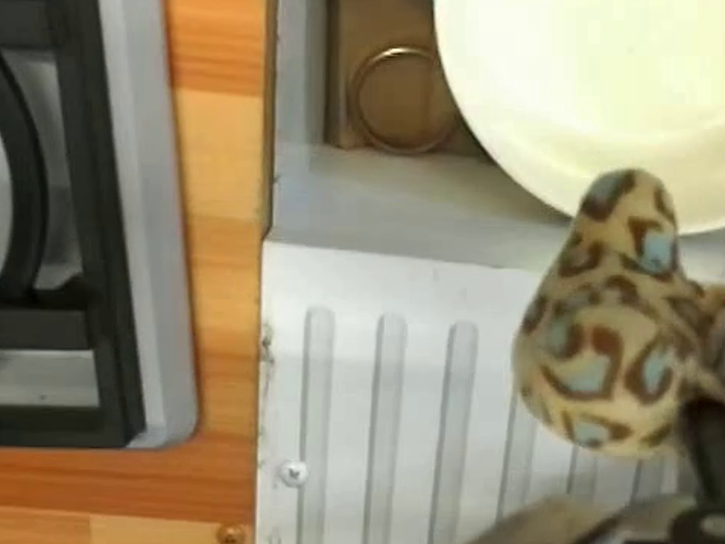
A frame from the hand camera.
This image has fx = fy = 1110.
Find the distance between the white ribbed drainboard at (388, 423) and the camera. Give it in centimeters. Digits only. 29.7
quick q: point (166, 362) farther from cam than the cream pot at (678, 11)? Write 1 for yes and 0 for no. 0
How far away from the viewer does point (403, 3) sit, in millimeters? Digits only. 346
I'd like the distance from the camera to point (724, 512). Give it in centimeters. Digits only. 12.0
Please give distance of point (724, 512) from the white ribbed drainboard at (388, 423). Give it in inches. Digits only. 7.1
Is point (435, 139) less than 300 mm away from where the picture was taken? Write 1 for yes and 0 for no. 0
